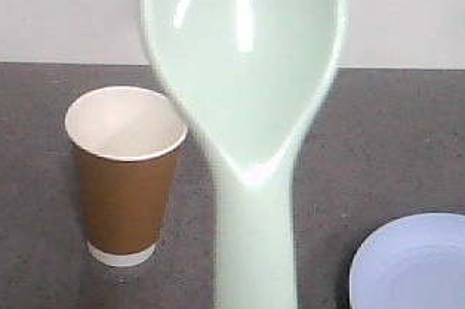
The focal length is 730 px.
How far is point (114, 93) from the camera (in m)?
0.57
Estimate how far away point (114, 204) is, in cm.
54.6
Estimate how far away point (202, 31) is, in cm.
13.6
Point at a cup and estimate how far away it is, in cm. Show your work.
Position in the image: (126, 132)
Edges: (118, 86), (150, 255)
Size in pixels = sqrt((150 - 118)**2 + (255 - 86)**2) = 172 px
Actual size ~ 14.2 cm
Distance = focal length * actual size / size in pixels = 730 * 14.2 / 172 = 60.3 cm
